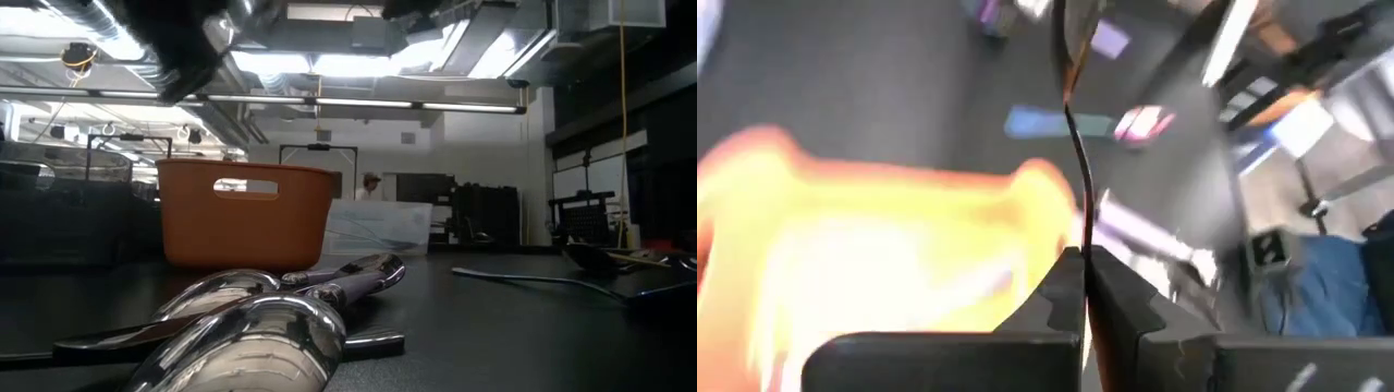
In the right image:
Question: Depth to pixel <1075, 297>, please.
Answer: approx. 7 centimeters

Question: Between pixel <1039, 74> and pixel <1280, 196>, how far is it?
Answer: approx. 209 centimeters

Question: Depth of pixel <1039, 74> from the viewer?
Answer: approx. 42 centimeters

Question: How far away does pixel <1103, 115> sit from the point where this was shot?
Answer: approx. 43 centimeters

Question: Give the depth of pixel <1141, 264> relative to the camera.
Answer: approx. 35 centimeters

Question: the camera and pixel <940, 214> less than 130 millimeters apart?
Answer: no

